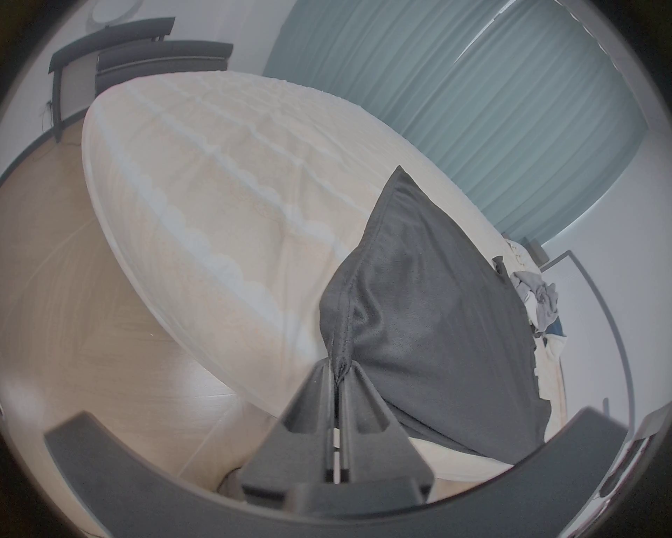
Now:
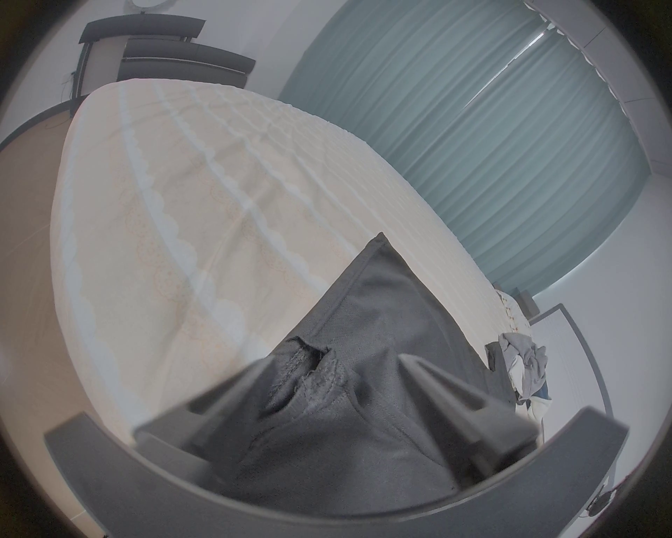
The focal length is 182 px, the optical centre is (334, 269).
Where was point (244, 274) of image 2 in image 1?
[317, 205]
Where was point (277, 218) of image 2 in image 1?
[321, 170]
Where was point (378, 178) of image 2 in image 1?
[381, 138]
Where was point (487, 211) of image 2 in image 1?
[488, 163]
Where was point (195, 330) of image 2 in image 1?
[298, 238]
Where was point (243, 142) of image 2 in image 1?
[269, 117]
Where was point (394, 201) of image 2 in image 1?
[400, 158]
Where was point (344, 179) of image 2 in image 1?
[355, 141]
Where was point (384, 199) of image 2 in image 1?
[392, 156]
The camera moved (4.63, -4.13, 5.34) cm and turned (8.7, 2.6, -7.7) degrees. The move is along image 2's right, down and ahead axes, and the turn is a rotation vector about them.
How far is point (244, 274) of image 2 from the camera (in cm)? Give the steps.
Same point in image 1: (317, 205)
Lens distortion: small
With the camera's turn undone = (317, 205) rotated by (-8.7, -2.6, 7.7) degrees = (316, 232)
Parallax in x = 316 - 244 = 72 px
Pixels from centre = 316 - 334 = -18 px
Depth = (focal length * move right - pixels from centre * move ahead) / parallax = (182 * 4.63 - (-18) * 5.34) / 72 = (842.66 - (-96.12)) / 72 = 938.78 / 72 = 13.0 cm
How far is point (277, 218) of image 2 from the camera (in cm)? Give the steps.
Same point in image 1: (321, 170)
Lens distortion: too large to triangulate
Depth: about 17.4 cm
